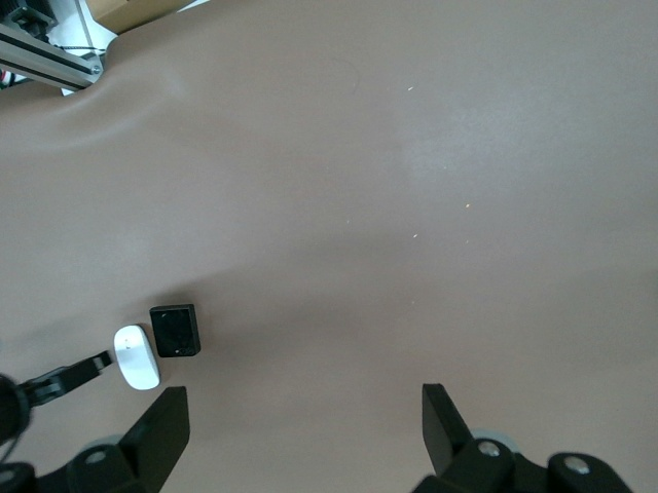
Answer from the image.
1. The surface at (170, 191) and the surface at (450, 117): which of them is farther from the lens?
surface at (170, 191)
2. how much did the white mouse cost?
Can't tell from the photo.
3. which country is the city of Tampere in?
Finland
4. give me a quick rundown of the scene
A mostly empty, smooth beige-grey surface with a few tiny specks on it. A white mouse and a black square item sit side by side at the lower left, with black gripper parts along the bottom edge. A metal rail and some cables show in the top left corner.
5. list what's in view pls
A white mouse, a black square object, black gripper parts, a metal rail, some cables and a tan piece at the top edge.
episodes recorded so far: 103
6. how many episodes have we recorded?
103 episodes
